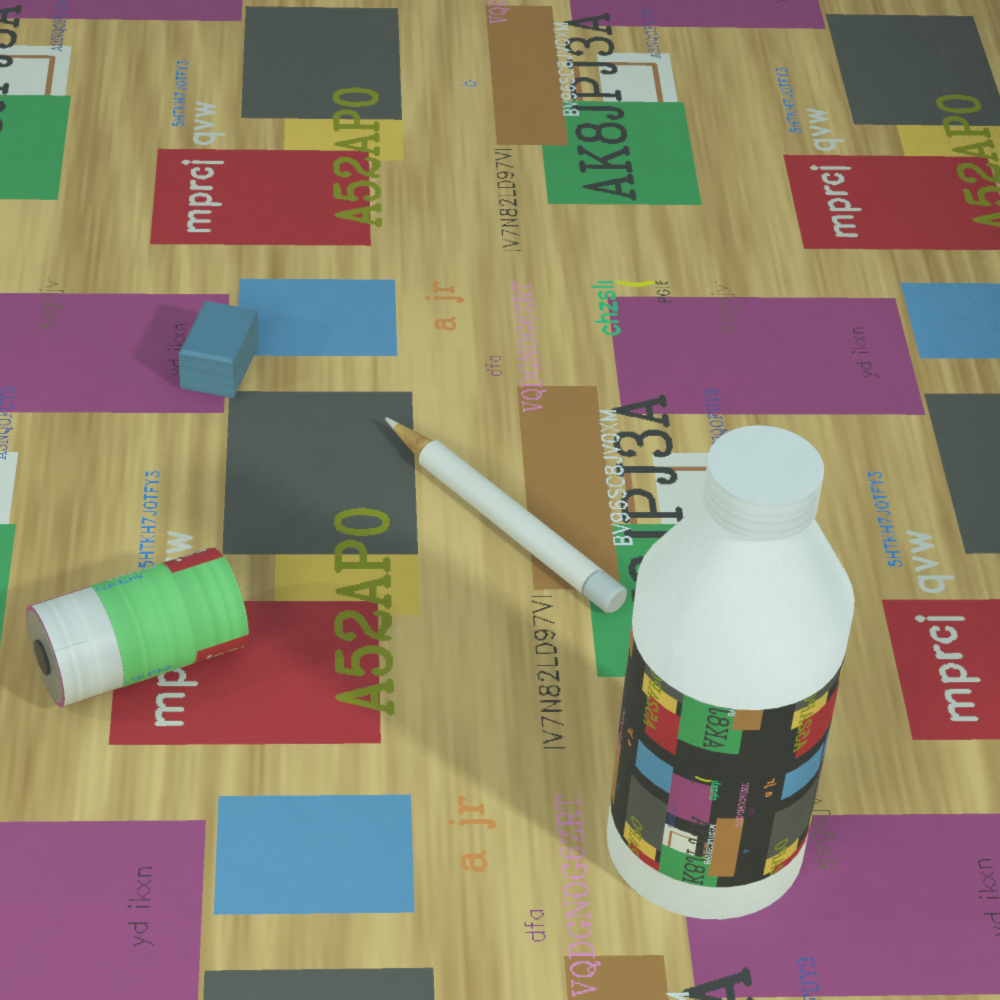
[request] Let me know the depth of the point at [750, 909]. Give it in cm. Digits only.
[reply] 73
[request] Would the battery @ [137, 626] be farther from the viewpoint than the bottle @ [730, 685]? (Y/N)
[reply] Y.
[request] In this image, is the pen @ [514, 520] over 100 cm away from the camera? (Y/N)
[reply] N.
